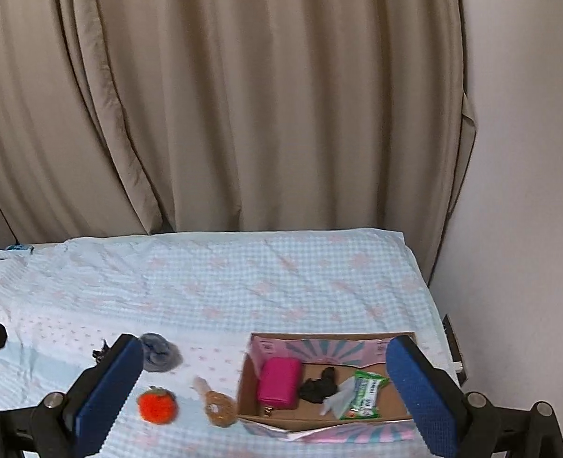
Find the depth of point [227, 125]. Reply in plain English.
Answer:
Relative to the camera, point [227, 125] sits at a depth of 859 mm.
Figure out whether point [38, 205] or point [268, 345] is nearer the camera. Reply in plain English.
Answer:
From the camera's viewpoint, the closer of point [268, 345] and point [38, 205] is point [268, 345].
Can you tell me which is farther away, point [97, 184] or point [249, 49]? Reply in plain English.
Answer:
Measured from the camera, the farther of point [97, 184] and point [249, 49] is point [97, 184].
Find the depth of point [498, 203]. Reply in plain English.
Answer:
The range from the camera to point [498, 203] is 577 mm.
